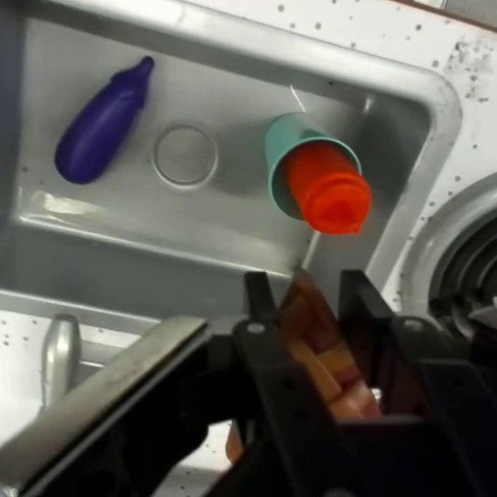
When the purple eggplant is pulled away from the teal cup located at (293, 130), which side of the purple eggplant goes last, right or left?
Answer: right
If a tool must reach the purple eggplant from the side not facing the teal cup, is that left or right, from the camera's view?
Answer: left
